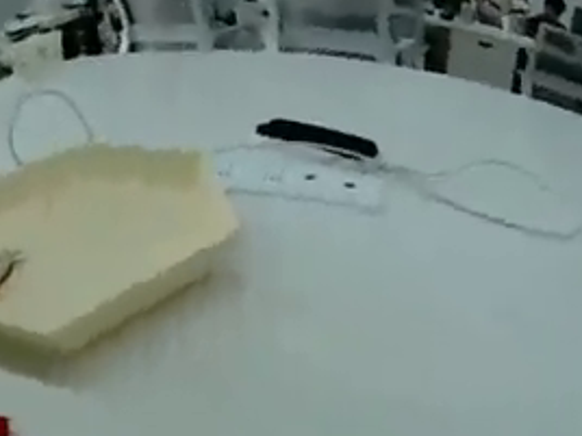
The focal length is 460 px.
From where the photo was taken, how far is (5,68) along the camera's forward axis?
9.606ft

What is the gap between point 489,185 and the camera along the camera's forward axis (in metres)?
0.406

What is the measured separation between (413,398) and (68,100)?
609 mm

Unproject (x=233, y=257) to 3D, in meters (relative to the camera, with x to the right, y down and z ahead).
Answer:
(-0.035, 0.024, 0.277)

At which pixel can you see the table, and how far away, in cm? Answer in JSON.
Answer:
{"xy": [561, 361], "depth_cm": 22.2}

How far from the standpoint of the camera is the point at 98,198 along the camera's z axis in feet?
1.052

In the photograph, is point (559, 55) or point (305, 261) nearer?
point (305, 261)

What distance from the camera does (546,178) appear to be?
17.68 inches

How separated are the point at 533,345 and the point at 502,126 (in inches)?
17.34

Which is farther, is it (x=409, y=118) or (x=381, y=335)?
(x=409, y=118)

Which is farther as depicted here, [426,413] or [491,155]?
[491,155]

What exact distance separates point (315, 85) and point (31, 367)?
55.5cm

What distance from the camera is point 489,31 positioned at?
94.25 inches

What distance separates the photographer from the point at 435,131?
1.705ft

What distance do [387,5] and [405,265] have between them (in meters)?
1.489

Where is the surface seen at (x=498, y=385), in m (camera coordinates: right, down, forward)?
(0.107, 0.076, 0.204)

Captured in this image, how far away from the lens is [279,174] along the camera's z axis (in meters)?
0.377

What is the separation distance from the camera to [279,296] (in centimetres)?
24.9
